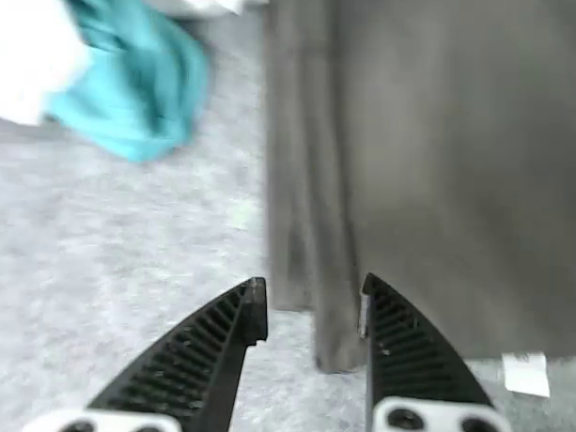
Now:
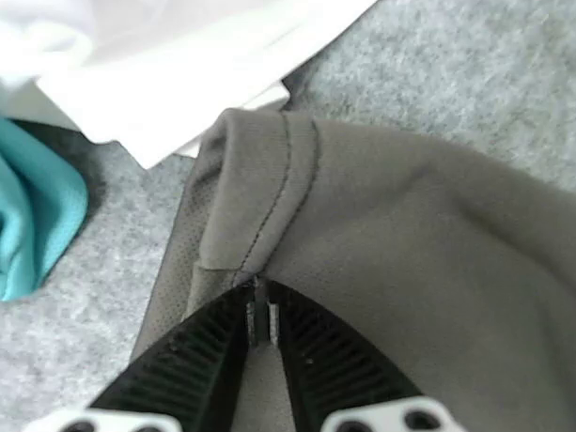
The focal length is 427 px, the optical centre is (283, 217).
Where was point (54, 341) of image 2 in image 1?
[212, 175]
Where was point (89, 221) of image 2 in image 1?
[215, 80]
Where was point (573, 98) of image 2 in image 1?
out of view
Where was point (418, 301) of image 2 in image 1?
[455, 45]
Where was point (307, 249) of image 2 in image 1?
[360, 39]
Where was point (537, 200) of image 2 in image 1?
out of view
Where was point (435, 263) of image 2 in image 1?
[457, 14]
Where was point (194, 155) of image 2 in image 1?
[267, 2]
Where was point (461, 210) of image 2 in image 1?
out of view
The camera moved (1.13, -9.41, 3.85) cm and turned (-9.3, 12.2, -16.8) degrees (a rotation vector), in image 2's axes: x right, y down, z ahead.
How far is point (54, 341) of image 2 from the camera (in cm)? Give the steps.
Match in image 1: (212, 175)
Lens distortion: small
Corrected for the turn = (212, 175) rotated by (9.3, -12.2, 16.8) degrees = (138, 64)
Disparity in y = 64 - 341 = -277 px
Pixels from centre = 64 - 217 = -153 px
Depth = (focal length * move down - pixels from centre * move ahead) / disparity = (427 * (-9.41) - (-153) * 3.85) / (-277) = (-4018.07 - (-589.05)) / (-277) = -3429.02 / (-277) = 12.4 cm
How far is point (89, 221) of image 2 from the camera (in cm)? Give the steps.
Match in image 1: (215, 80)
Lens distortion: small
Corrected for the turn = (215, 80) rotated by (9.3, -12.2, 16.8) degrees = (170, -40)
Disparity in y = -40 - 221 = -261 px
Pixels from centre = -40 - 217 = -257 px
Depth = (focal length * move down - pixels from centre * move ahead) / disparity = (427 * (-9.41) - (-257) * 3.85) / (-261) = (-4018.07 - (-989.45)) / (-261) = -3028.62 / (-261) = 11.6 cm
